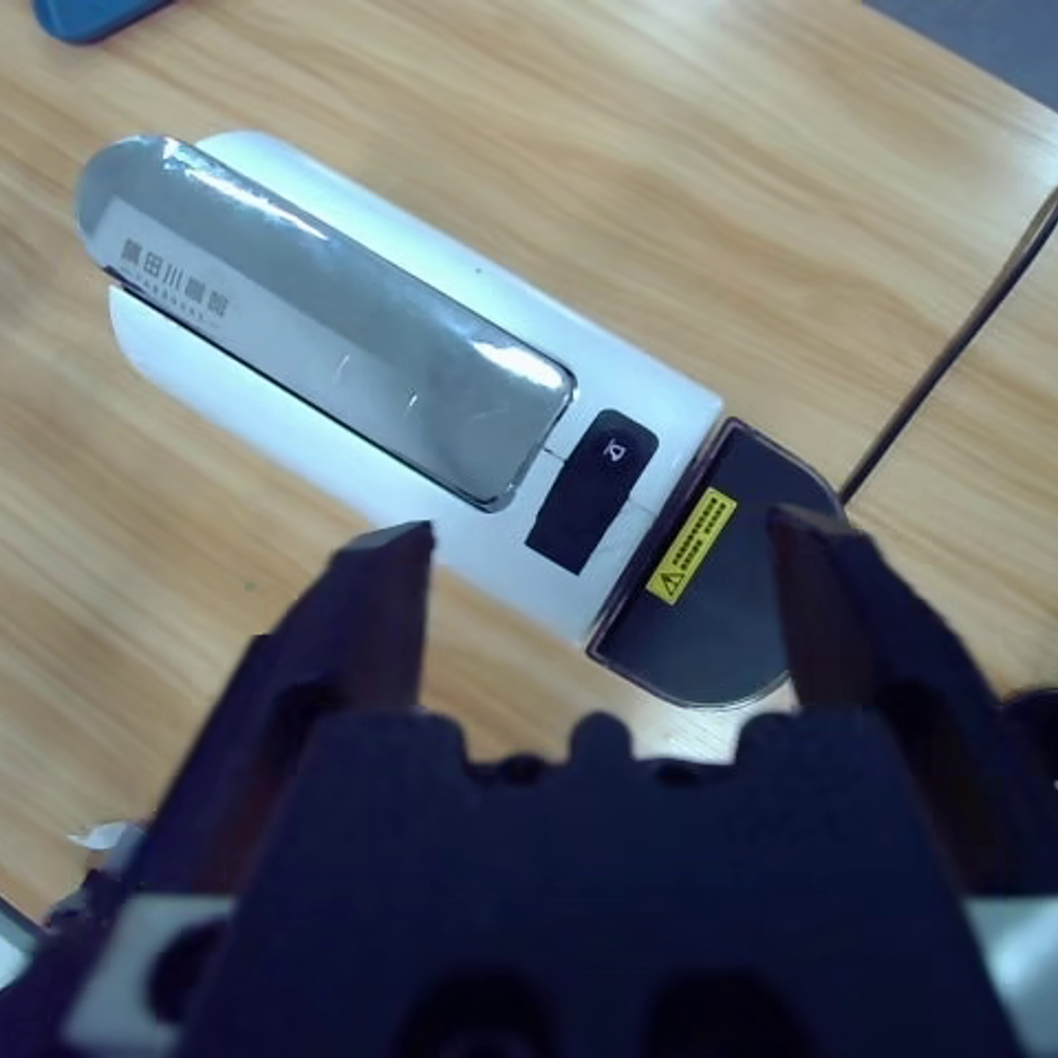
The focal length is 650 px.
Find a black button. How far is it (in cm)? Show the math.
Pixel: (596, 479)
Edges: (549, 559), (632, 421)
Size in the image = sqrt((632 - 549)^2 + (559 - 421)^2) = 161 px
Real size: about 4.8 cm
Depth = focal length * real size / size in the image = 650 * 4.8 / 161 = 19.4 cm
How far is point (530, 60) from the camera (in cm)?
42.6
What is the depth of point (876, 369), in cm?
40.6
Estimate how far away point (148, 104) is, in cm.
43.9
